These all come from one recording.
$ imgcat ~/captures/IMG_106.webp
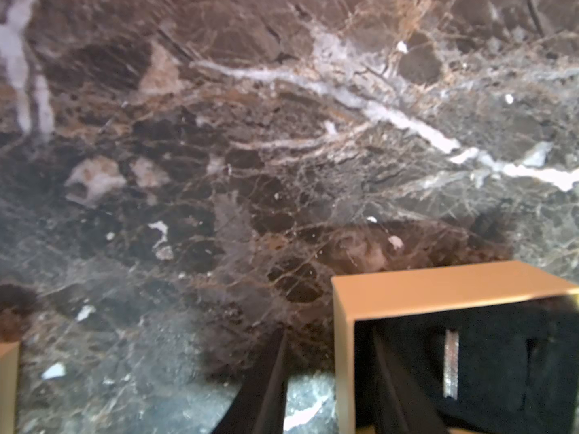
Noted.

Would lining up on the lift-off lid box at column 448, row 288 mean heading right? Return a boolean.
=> True
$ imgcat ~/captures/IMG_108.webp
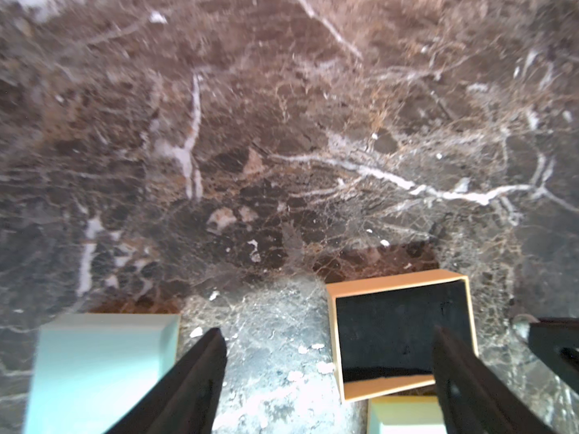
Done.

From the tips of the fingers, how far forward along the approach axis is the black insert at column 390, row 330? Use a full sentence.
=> Measured along the approach axis, the fingertips are short of the black insert at column 390, row 330 by 0.039 m.
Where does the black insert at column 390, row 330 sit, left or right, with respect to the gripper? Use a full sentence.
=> To reach the black insert at column 390, row 330, the hand has to go right.
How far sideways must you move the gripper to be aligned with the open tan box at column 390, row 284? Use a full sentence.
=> In the left-right direction, the open tan box at column 390, row 284 is displaced from the claw by 0.036 m to the right.
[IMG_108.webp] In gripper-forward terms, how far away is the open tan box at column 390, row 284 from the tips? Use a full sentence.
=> Measured along the approach axis, the fingertips are short of the open tan box at column 390, row 284 by 0.051 m.
